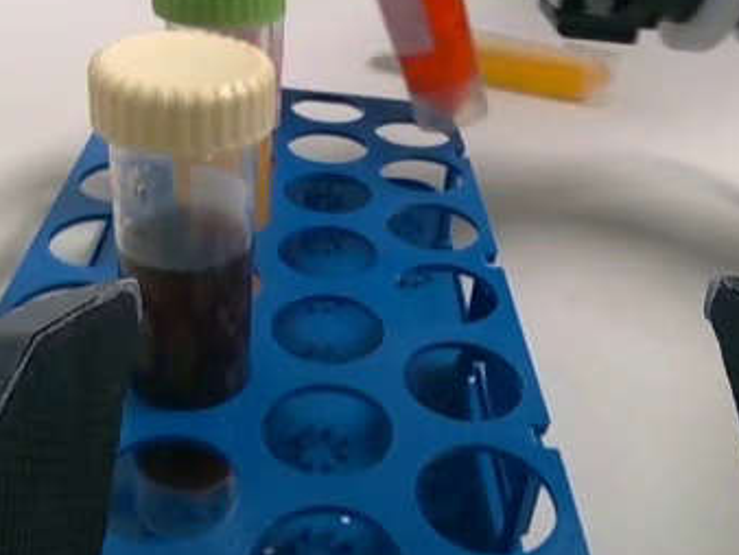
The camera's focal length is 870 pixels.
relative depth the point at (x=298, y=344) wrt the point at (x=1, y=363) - 140 mm
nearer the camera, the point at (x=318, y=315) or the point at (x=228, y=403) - The point at (x=228, y=403)
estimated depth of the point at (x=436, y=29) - 284 mm
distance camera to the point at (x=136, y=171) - 160 mm
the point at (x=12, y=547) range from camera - 67 mm
